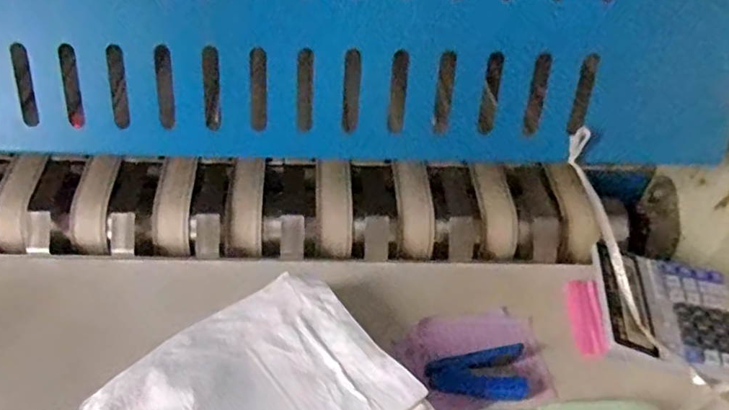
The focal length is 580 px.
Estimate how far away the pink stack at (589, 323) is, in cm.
68.5
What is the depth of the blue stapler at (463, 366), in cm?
62.8
